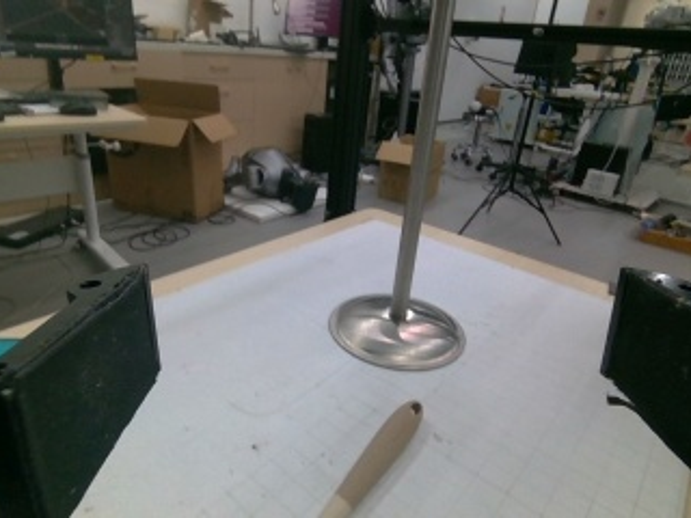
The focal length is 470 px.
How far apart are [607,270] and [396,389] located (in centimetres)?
229.8

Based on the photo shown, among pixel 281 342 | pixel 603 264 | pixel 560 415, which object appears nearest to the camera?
pixel 560 415

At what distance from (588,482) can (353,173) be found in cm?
142.6

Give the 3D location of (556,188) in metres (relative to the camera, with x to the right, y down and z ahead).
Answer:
(1.601, -0.535, 3.605)

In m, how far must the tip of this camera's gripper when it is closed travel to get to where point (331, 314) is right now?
0.423

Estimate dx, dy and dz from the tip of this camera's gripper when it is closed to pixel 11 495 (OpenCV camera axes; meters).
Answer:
(-0.044, 0.019, -0.063)

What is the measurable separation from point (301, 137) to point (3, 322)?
2.552 meters

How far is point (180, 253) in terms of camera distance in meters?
2.092

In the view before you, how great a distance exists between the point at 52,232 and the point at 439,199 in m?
2.304

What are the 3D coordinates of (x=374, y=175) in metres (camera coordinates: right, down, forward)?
(0.219, -0.633, 3.584)

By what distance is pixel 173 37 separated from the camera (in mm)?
2733

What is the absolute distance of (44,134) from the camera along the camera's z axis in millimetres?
1348

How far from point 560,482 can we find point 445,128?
4.631 meters

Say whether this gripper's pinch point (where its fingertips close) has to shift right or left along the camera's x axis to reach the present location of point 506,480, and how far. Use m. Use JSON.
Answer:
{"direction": "right", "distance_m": 0.112}

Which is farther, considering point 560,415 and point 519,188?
point 519,188

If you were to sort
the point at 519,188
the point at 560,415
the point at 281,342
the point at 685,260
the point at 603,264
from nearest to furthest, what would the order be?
the point at 560,415 < the point at 281,342 < the point at 603,264 < the point at 685,260 < the point at 519,188

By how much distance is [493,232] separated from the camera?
273.7 cm

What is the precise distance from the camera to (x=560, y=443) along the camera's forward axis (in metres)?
0.387

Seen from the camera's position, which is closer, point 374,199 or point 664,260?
point 664,260

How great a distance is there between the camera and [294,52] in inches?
130.60

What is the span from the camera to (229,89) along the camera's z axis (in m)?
2.987

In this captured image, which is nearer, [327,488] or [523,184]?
[327,488]

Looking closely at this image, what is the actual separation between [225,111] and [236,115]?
9.8cm

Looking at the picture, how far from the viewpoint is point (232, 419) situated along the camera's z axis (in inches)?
14.83

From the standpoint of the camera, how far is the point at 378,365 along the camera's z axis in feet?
1.505

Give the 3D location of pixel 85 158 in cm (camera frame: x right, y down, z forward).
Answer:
(-102.8, -39.7, 181.4)

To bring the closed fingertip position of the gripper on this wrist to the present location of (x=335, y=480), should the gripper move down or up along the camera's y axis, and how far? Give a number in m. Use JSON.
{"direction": "down", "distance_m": 0.151}
